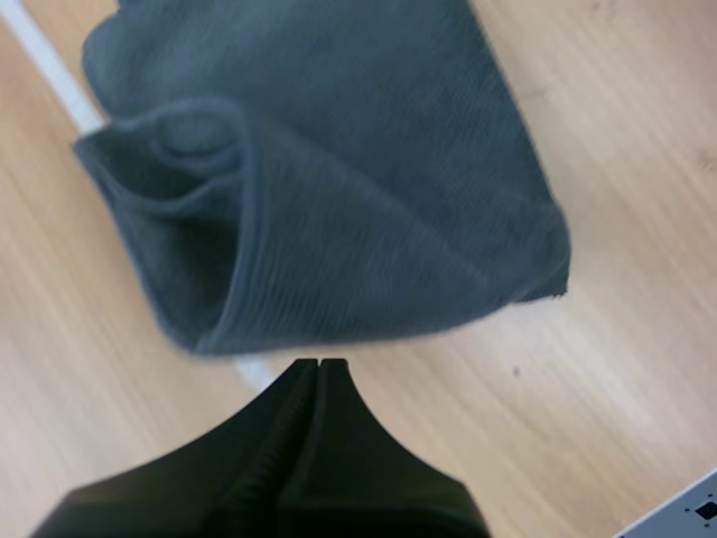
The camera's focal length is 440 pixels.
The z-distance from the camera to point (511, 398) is 0.209 m.
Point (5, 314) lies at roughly 0.223 m from the camera.
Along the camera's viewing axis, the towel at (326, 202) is 0.131 m out.
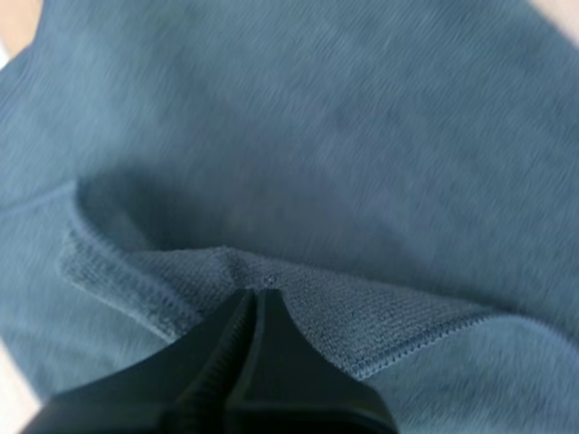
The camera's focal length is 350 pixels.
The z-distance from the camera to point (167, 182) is 0.179 m.
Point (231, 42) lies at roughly 0.168 m from the camera.
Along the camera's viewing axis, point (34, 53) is 0.189 m out.
